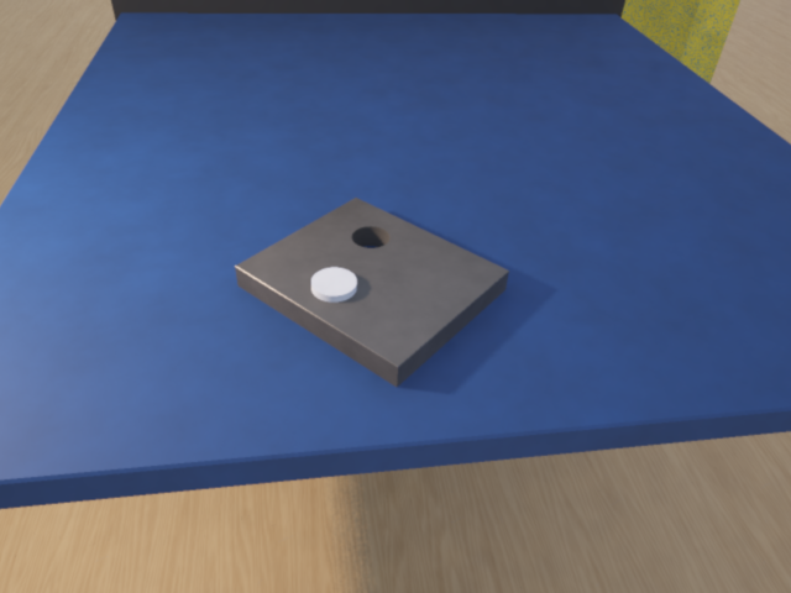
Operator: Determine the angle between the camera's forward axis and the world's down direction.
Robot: 50 deg
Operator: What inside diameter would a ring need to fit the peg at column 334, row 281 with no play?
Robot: 37 mm
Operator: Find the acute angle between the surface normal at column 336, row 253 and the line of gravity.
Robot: 0 deg
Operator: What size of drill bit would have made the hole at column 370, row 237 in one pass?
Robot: 35 mm
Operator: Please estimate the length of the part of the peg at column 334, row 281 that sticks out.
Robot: 6 mm
